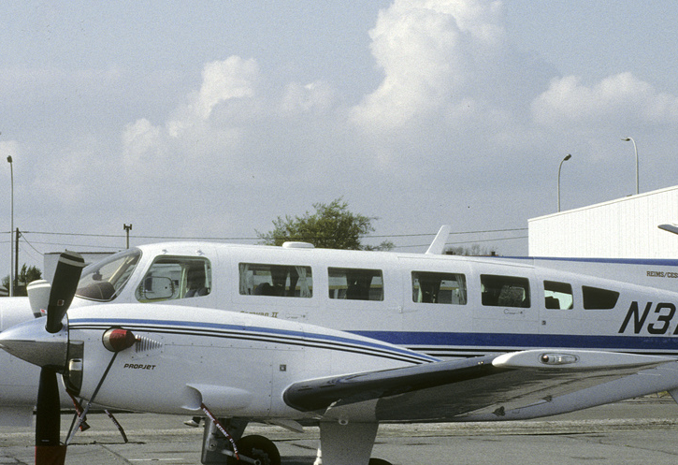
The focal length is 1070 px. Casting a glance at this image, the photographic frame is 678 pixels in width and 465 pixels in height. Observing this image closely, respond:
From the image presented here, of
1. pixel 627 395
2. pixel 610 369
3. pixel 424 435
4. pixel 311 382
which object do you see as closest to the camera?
pixel 610 369

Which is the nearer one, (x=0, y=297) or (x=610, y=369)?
(x=610, y=369)

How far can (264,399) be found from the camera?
11422 mm

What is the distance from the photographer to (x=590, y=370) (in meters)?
9.52

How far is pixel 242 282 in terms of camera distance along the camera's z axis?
12603mm

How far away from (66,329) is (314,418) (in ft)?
9.17

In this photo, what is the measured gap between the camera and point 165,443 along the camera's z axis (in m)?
19.4

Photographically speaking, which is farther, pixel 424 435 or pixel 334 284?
pixel 424 435

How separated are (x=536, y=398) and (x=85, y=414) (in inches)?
190

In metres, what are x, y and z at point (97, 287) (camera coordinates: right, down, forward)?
(-2.69, 0.62, 12.08)

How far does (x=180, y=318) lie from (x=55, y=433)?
67.9 inches

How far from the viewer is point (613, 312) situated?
45.5 ft

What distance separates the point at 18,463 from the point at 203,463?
3.16 metres

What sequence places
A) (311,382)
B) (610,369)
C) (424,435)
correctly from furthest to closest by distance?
(424,435) > (311,382) > (610,369)

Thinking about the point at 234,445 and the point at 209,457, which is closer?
the point at 234,445

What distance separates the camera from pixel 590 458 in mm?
17299

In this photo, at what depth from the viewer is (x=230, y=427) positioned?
45.5 ft

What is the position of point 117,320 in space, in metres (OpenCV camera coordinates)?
(-2.30, 0.92, 11.24)

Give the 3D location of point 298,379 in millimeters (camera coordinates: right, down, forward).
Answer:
(-430, 1578, 11494)

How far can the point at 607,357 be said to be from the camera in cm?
941

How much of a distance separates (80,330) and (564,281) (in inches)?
245

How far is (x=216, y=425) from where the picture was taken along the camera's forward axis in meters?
11.2

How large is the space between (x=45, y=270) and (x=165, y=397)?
968cm
